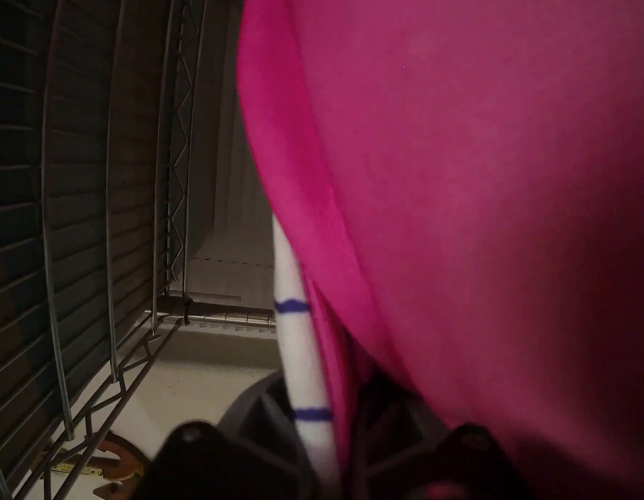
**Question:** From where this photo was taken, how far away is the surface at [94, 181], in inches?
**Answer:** 9.5in.

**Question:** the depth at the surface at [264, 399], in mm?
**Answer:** 90mm.

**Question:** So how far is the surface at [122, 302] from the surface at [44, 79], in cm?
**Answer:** 19.7cm.

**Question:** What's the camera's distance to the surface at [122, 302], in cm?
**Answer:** 30.6cm.

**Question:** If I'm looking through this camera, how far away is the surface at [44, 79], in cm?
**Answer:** 16.9cm.

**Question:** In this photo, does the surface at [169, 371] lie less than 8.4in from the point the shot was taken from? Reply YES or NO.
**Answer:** NO.

